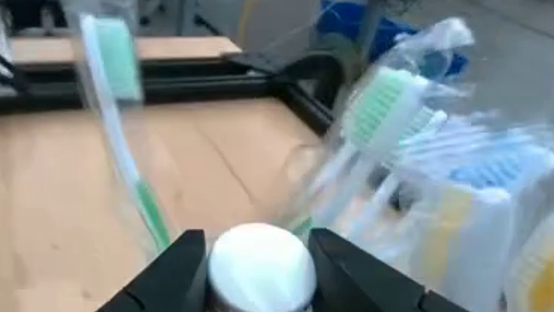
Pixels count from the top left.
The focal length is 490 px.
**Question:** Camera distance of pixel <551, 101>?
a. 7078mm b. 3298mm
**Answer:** b. 3298mm

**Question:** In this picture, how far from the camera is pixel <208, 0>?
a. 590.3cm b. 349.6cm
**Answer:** b. 349.6cm

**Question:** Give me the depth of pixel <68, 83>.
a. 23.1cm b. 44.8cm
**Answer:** b. 44.8cm

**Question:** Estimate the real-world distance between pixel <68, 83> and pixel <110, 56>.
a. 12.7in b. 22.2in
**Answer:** a. 12.7in

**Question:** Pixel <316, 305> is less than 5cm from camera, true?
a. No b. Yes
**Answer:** a. No

